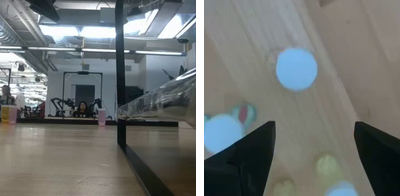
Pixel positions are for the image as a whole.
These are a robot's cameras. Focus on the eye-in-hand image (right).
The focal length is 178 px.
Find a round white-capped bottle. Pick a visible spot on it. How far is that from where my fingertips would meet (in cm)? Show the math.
Where the fingertips would meet: pixel (319, 127), depth ~ 10.9 cm
Round white-capped bottle: pixel (297, 69), depth ~ 10.9 cm
Forward = object depth - fingertip depth = 10.9 - 10.9 = 0.0 cm
Right of the fingertips ~ -1.4 cm
Down from the fingertips ~ -3.6 cm
Distance = sqrt(forward**2 + right**2 + down**2) = sqrt(0.0**2 + (-1.4)**2 + (-3.6)**2) = 3.9 cm
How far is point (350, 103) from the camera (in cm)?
18.5
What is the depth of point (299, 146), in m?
0.19
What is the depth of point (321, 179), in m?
0.20
